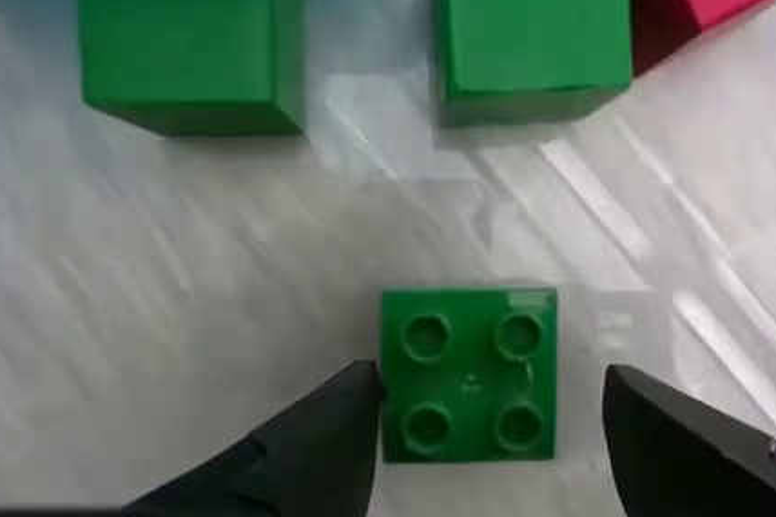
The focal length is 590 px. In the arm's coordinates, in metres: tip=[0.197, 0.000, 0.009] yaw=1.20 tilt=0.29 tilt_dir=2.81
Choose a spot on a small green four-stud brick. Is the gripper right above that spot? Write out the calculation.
Small green four-stud brick: at (468, 374)
Spot straight below the gripper: (499, 393)
Error right in the image ≈ -0.006 m
Error up in the image ≈ 0.004 m
Image right, in the arm's axes = (cos(yaw), sin(yaw)) = (cos(1.20), sin(1.20)) = (0.362, 0.932)
Image up, in the arm's axes = (-sin(yaw), cos(yaw)) = (-0.932, 0.362)
Move = error right × image right + error up × image up = -0.006 × (0.362, 0.932) + 0.004 × (-0.932, 0.362) = (-0.006, -0.004) m
Target = tip + move = (0.197, 0.000) + (-0.006, -0.004) = (0.191, -0.004) m
Length of the move = √((-0.006)² + (-0.004)²) = 0.007 m
Lined up (within 0.02 m)? 0.007 < 0.02, so yes
